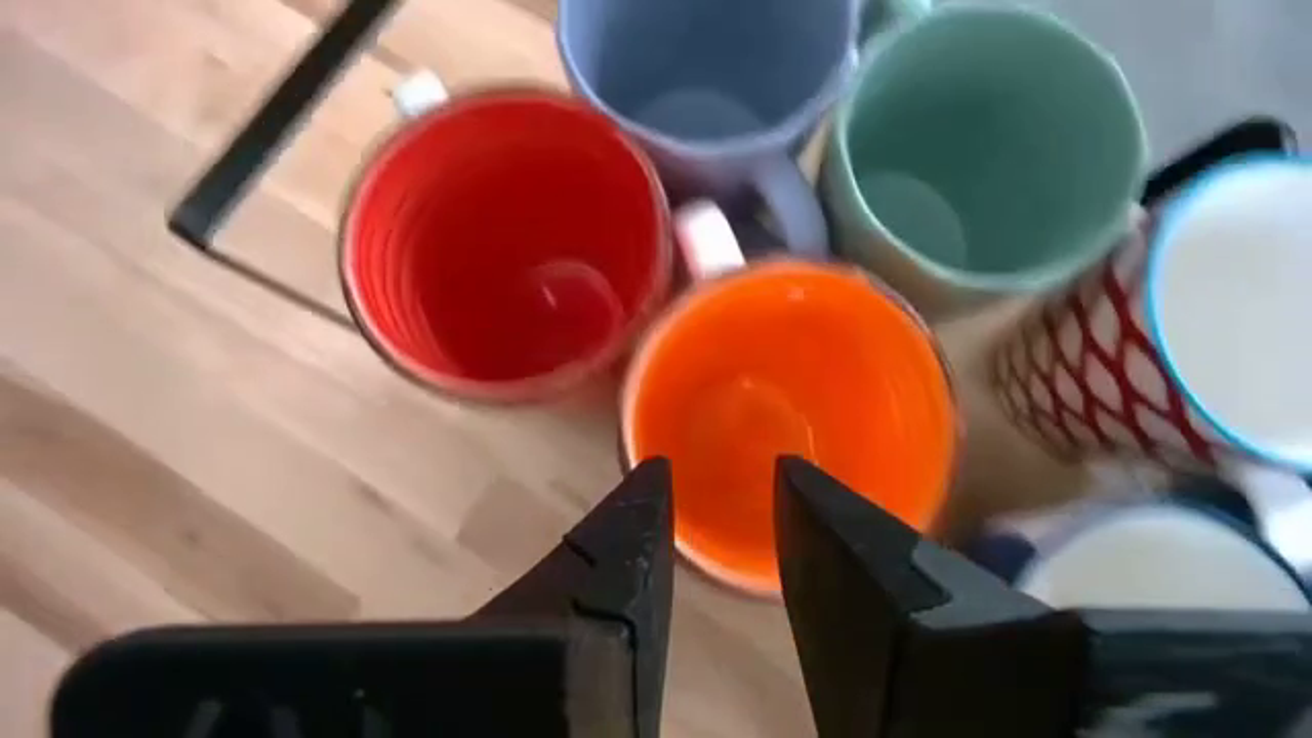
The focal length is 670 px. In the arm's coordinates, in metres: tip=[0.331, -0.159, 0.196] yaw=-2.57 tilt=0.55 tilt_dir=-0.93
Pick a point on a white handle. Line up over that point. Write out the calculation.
White handle: pixel (704, 232)
Going straight down, the gripper lands at: (710, 492)
Gap right in the image ≈ -0.003 m
Gap up in the image ≈ 0.073 m
Image right, in the arm's axes = (cos(yaw), sin(yaw)) = (cos(-2.57), sin(-2.57)) = (-0.841, -0.541)
Image up, in the arm's axes = (-sin(yaw), cos(yaw)) = (0.541, -0.841)
Move = gap right × image right + gap up × image up = -0.003 × (-0.841, -0.541) + 0.073 × (0.541, -0.841) = (0.042, -0.060) m
Goal = tip + move = (0.331, -0.159) + (0.042, -0.060) = (0.373, -0.219) m
Length of the move = √(0.042² + (-0.060)²) = 0.073 m
Already lined up (within 0.02 m)? 0.073 ≥ 0.02, so no
